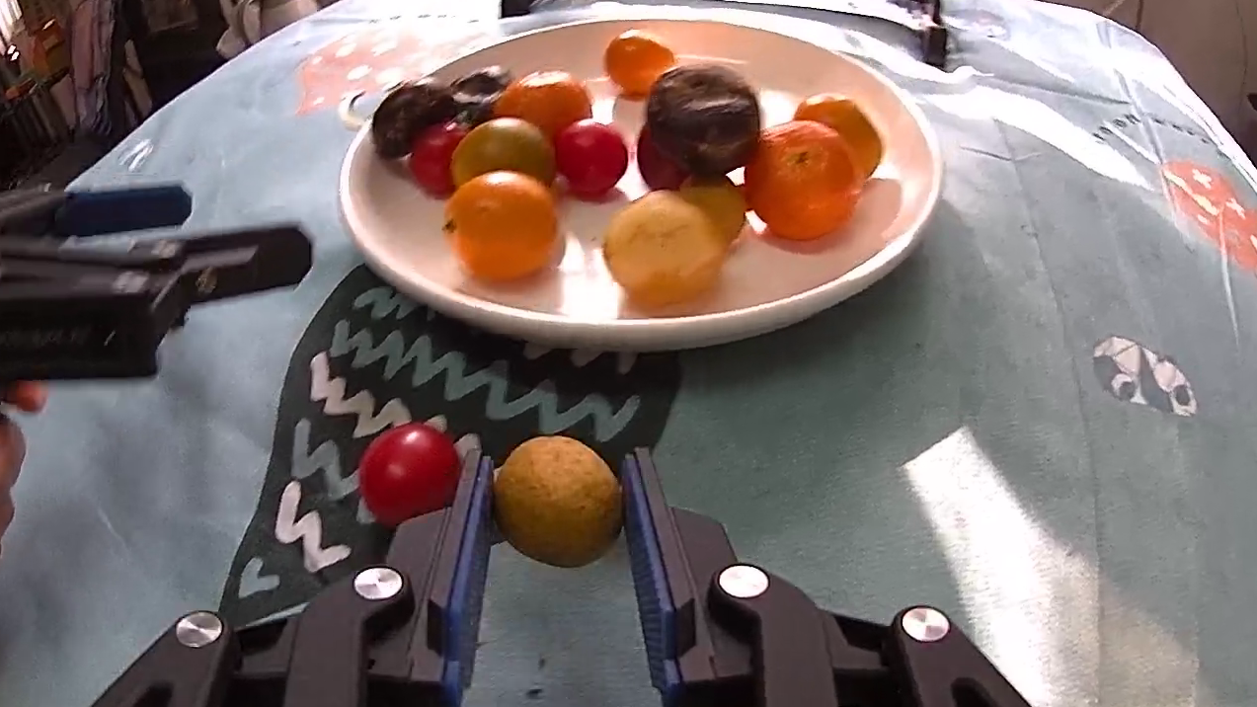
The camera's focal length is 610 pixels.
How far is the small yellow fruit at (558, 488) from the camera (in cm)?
12.0
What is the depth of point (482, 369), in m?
0.20
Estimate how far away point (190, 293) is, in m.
0.12
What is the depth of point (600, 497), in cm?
11.3
